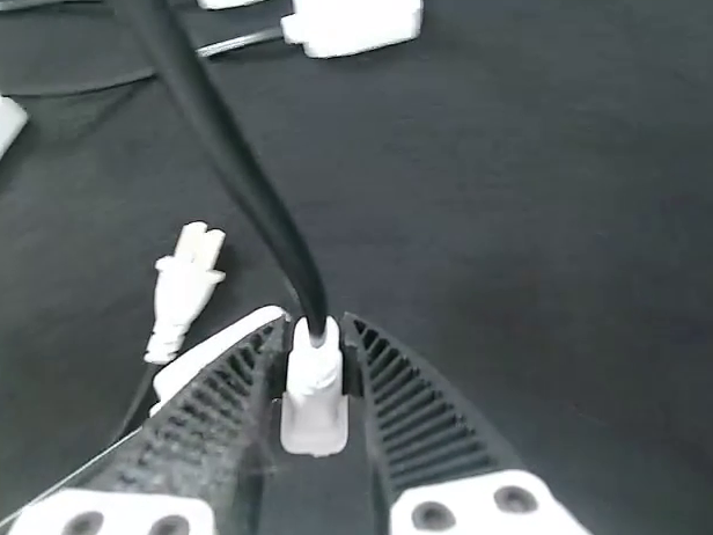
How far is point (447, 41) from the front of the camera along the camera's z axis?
23.2 centimetres

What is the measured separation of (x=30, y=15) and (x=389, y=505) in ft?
0.941

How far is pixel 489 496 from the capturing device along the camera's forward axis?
0.078 m

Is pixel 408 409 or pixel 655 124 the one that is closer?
pixel 408 409

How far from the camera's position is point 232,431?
9.3cm

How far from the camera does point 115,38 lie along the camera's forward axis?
0.245 meters

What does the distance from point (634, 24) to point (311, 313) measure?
0.685 ft

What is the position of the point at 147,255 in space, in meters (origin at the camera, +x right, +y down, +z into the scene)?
(-0.085, -0.005, 0.213)

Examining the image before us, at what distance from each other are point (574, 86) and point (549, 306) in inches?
3.76

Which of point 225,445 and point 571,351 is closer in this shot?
point 225,445

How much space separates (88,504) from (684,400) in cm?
18.7

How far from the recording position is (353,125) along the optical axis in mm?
224

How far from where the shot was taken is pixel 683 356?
188mm

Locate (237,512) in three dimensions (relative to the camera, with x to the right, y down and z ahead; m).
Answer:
(-0.019, 0.038, 0.083)

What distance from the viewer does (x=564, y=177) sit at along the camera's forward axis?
0.691 ft

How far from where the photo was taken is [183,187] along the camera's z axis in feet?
0.725

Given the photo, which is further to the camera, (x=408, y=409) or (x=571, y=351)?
(x=571, y=351)

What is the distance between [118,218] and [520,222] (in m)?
0.164

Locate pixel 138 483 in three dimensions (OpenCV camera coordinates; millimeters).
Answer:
(-33, 33, 81)

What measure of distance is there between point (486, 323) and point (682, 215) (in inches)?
3.39

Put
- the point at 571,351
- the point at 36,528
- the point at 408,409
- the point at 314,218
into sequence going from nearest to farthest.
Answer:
the point at 36,528 → the point at 408,409 → the point at 571,351 → the point at 314,218

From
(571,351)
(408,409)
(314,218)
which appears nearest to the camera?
(408,409)

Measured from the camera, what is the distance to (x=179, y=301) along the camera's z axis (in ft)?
0.635
